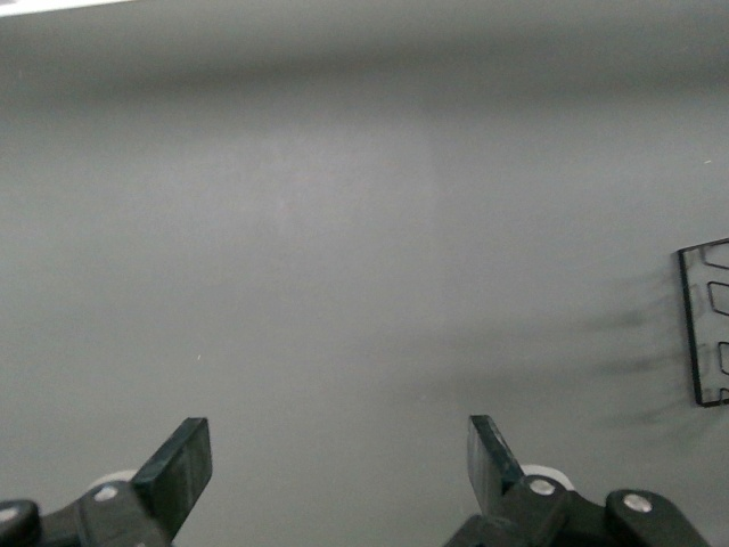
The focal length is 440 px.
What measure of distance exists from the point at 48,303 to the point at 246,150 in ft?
1.202

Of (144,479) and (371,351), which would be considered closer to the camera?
(144,479)

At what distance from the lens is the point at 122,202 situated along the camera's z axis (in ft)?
2.027

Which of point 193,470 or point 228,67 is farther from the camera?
point 228,67

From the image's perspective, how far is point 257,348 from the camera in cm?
63.3

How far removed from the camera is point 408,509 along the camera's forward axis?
0.649 metres

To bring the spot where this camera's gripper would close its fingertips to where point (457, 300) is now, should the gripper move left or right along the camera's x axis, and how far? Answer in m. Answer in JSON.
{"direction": "right", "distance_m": 0.135}

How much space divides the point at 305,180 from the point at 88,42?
351 mm

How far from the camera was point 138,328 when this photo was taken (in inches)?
25.02

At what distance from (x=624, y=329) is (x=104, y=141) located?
0.774 meters

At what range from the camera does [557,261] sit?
1.995 ft

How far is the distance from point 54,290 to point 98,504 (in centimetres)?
66.2

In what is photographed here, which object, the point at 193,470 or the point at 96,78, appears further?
the point at 96,78

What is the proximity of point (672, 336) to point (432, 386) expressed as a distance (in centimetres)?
34.3

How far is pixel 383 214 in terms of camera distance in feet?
1.996

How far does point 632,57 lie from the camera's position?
57.8 centimetres

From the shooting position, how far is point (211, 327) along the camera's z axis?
632 millimetres

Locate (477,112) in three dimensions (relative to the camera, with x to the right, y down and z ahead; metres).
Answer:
(0.148, -0.223, 0.591)

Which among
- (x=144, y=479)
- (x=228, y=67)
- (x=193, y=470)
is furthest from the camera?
(x=228, y=67)

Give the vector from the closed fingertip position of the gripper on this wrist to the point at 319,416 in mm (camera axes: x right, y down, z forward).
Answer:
(-60, 138, 476)

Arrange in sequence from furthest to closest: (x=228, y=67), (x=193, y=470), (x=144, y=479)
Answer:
(x=228, y=67) → (x=193, y=470) → (x=144, y=479)

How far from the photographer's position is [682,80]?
1.899ft

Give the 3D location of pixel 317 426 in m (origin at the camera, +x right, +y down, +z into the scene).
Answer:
(-0.074, 0.216, 0.641)

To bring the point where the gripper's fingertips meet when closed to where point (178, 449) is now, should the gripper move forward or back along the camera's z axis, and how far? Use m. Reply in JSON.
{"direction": "back", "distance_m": 0.037}

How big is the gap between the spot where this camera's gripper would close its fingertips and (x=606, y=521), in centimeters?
9.2

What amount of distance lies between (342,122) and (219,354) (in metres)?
0.371

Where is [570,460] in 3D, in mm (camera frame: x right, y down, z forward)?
(293, 264, 634)
